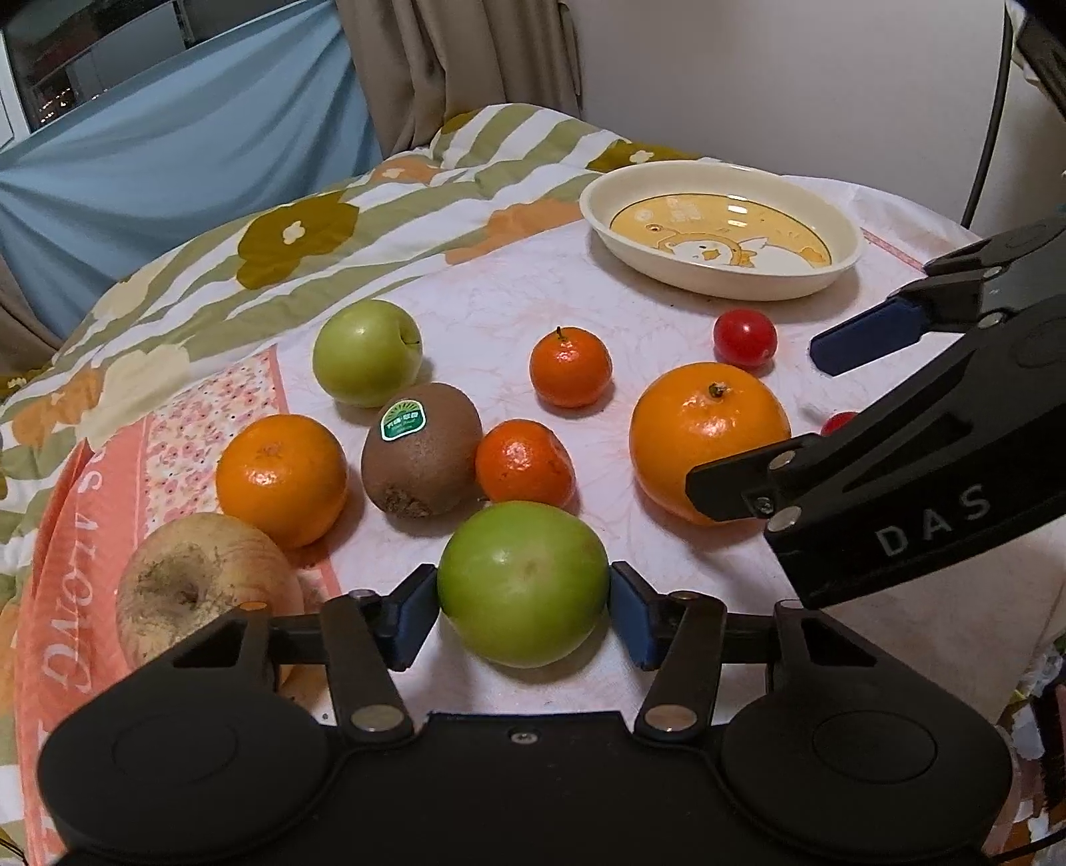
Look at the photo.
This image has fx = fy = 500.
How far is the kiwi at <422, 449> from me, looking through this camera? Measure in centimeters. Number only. 18.0
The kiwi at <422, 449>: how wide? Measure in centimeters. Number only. 4.4
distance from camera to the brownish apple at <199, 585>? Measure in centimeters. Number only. 13.1
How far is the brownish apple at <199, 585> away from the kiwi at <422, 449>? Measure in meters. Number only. 0.093
